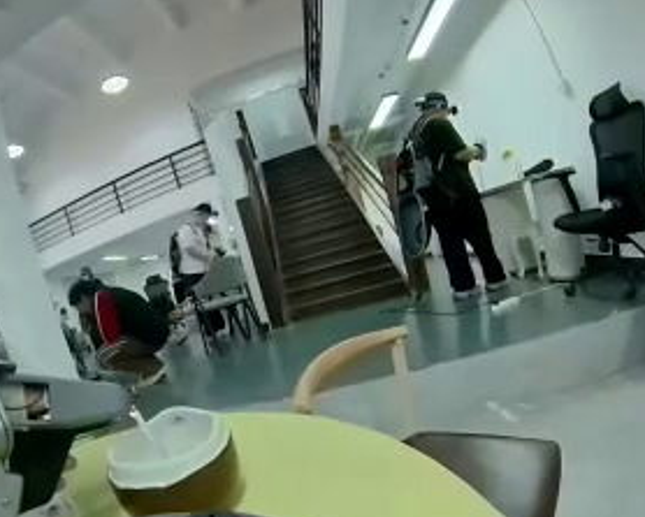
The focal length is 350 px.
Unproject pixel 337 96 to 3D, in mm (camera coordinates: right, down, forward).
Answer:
(232, -1894, 4173)

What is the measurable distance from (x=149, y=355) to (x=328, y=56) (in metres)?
3.41

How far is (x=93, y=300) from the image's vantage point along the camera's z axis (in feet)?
6.88

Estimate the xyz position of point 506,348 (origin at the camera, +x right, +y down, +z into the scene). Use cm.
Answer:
(84.8, 37.0, 155.4)

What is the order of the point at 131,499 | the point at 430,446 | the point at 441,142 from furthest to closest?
the point at 441,142, the point at 430,446, the point at 131,499

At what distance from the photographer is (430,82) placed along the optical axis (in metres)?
4.20

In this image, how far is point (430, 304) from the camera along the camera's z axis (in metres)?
2.65

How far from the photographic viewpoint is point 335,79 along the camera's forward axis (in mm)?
3776

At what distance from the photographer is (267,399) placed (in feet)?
5.12

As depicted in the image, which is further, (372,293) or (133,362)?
(372,293)

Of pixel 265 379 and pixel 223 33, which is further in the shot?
pixel 223 33

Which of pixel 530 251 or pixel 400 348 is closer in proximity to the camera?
pixel 400 348

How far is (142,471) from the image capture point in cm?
17.8

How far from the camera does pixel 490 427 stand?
4.670 ft

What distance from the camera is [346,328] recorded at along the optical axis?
8.524ft

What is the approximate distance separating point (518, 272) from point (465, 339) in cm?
138.8

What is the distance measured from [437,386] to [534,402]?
1.619 ft

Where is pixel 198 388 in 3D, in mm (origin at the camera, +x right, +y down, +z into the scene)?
(-745, 796, 1956)

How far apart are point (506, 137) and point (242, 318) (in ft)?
9.72

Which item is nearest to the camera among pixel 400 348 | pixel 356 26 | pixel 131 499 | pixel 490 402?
pixel 131 499

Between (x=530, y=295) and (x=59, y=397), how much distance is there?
2.55m

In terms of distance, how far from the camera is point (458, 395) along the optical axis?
1527mm

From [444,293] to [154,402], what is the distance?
2.34 m
